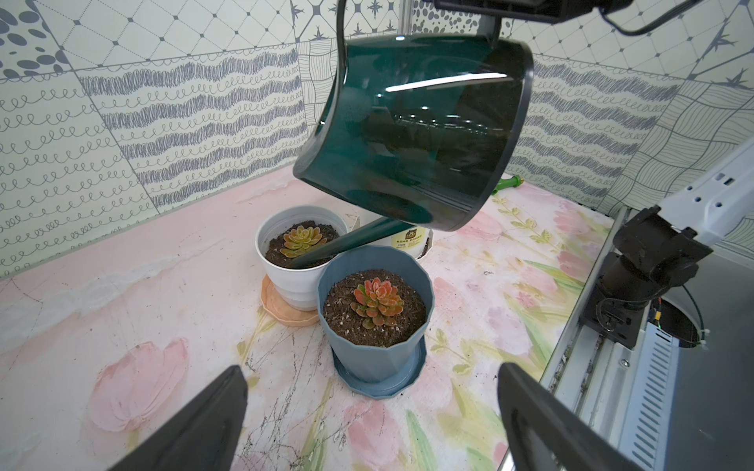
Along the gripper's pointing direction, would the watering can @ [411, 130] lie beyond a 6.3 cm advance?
Yes
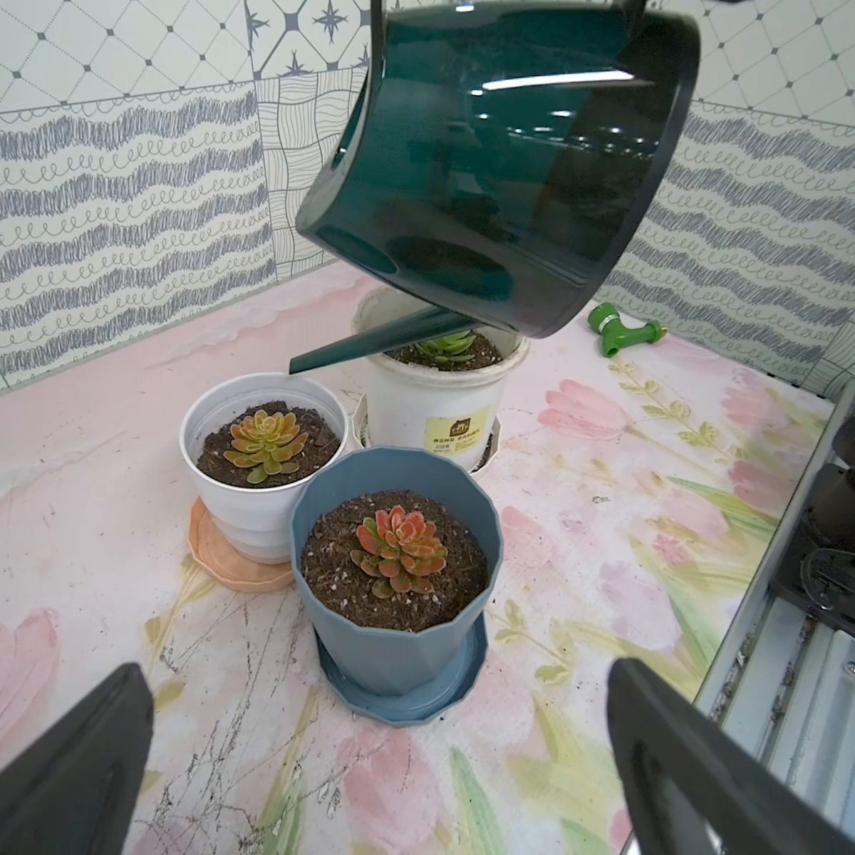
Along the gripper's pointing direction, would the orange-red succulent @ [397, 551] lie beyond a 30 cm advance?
No
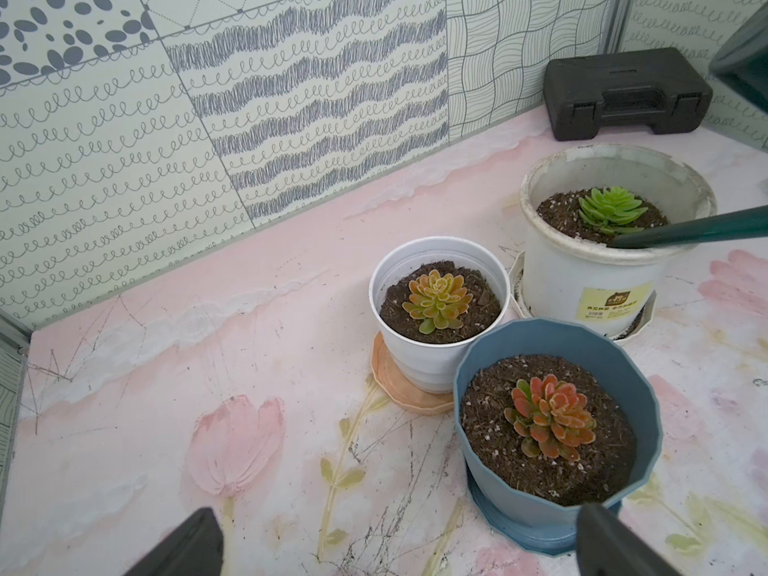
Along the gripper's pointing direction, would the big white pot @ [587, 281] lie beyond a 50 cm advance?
No
